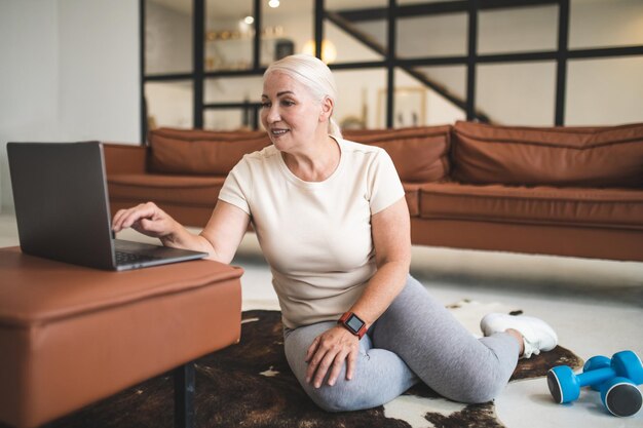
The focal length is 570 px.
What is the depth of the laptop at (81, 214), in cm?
99.3
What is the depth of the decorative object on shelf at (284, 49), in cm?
599.2
